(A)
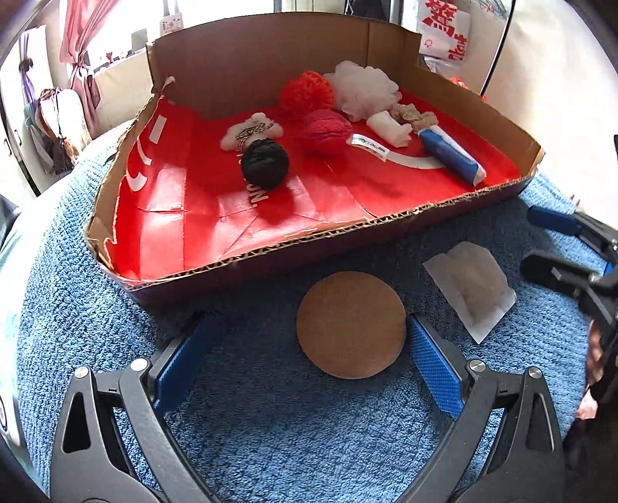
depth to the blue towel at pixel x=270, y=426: 3in.
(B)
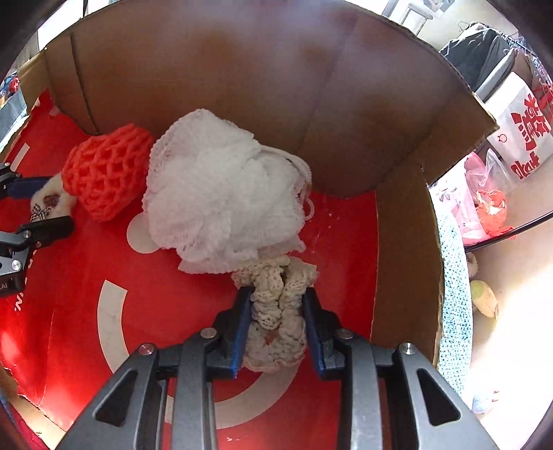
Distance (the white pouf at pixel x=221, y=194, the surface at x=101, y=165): 3in.
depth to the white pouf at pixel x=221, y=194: 3in.
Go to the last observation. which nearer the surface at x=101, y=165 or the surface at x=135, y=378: The surface at x=135, y=378.
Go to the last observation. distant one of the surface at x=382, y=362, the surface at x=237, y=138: The surface at x=237, y=138.
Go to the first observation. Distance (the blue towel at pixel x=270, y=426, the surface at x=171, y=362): 2in.
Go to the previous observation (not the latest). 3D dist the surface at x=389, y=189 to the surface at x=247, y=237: 4in.
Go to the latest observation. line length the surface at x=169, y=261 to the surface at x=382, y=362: 5in.
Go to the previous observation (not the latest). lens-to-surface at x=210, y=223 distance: 6in.
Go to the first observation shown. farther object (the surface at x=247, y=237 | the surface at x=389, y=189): The surface at x=389, y=189.
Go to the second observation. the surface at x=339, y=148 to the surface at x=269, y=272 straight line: 3in.
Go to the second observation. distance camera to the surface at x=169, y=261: 5in.
